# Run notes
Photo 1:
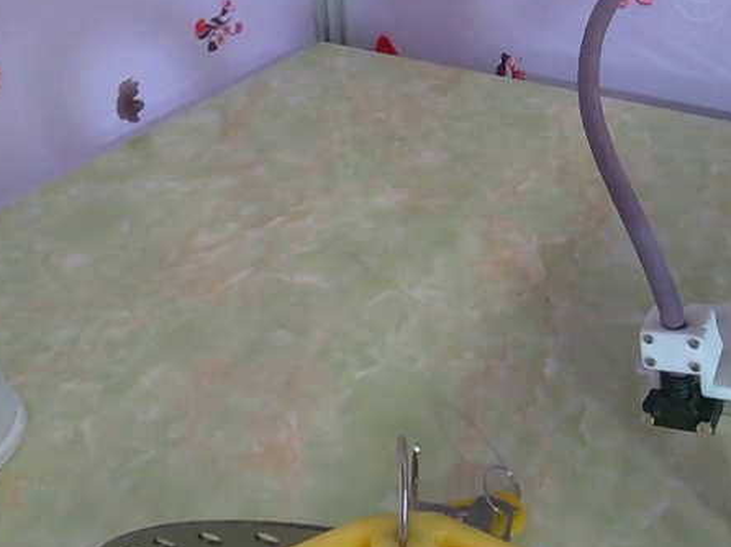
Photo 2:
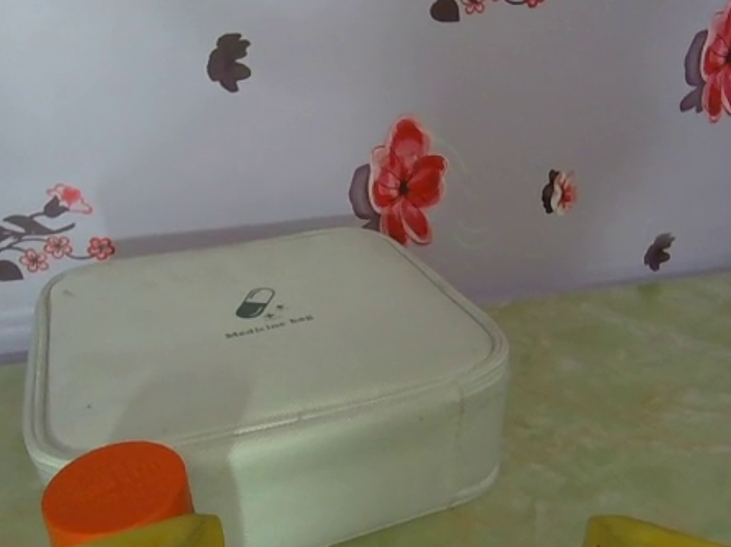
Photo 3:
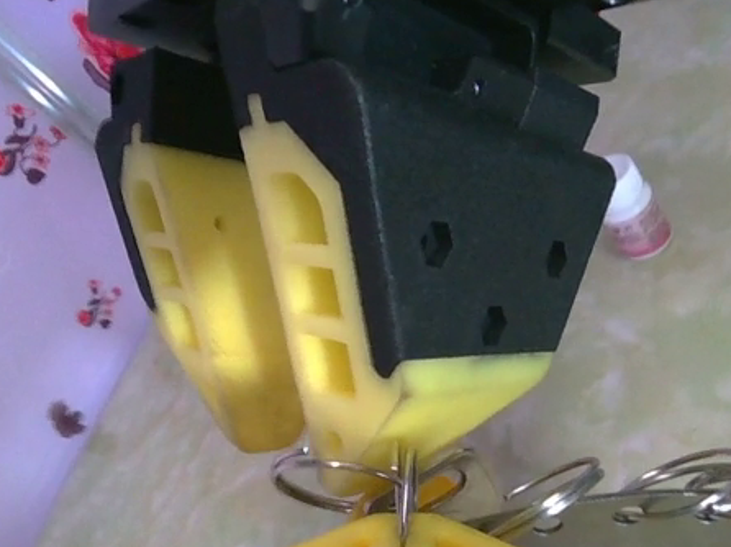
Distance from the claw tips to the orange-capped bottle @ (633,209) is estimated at 0.254 metres.
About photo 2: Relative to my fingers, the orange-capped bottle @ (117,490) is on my left.
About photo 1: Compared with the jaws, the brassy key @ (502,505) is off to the right.
